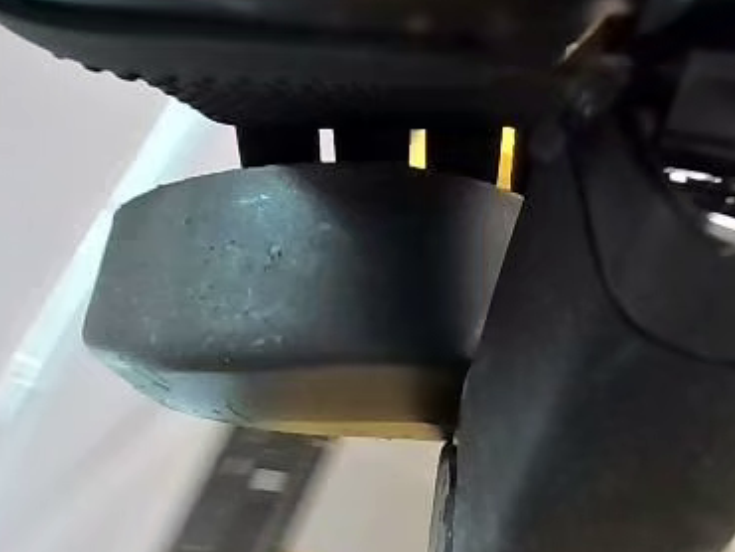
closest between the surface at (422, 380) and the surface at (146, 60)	The surface at (146, 60).
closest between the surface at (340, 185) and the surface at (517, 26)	The surface at (517, 26).
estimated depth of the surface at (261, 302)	89 millimetres.
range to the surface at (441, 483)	99 millimetres.
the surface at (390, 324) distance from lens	83 millimetres.
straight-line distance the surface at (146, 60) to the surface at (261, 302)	38 millimetres.
